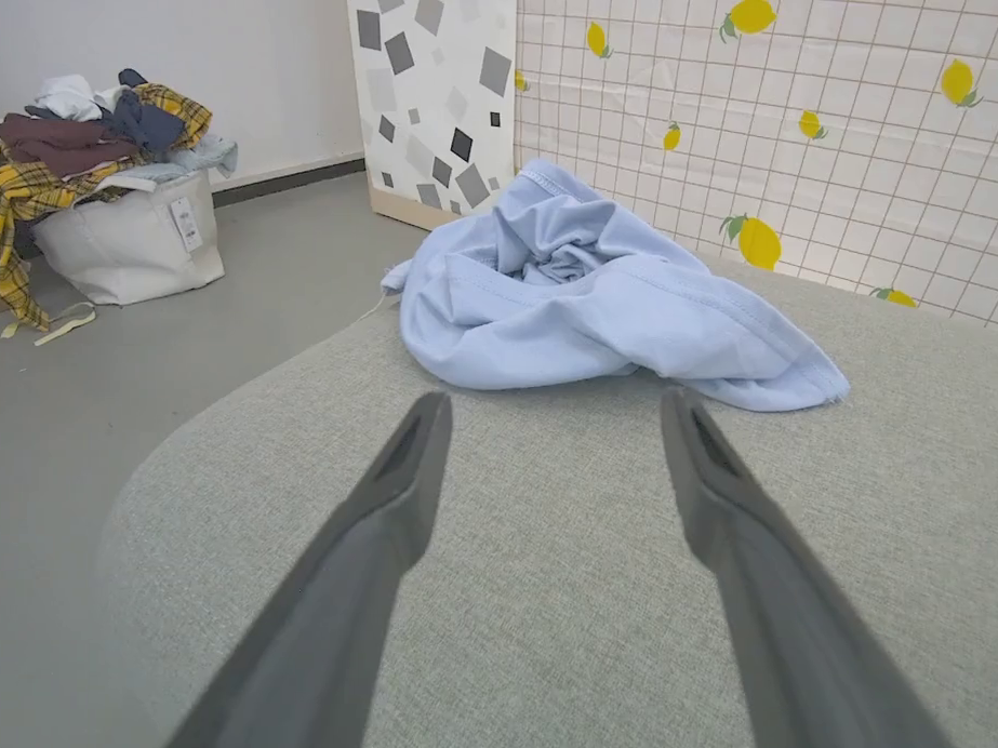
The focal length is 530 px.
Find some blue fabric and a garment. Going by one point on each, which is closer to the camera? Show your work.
Blue fabric: at (559, 295), depth ≈ 28.8 cm
Garment: at (64, 144), depth ≈ 89.3 cm
Compare the depths: 28.8 < 89.3
Closer: blue fabric
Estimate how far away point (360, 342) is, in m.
0.368
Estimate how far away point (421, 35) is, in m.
1.127
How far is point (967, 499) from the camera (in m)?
0.249
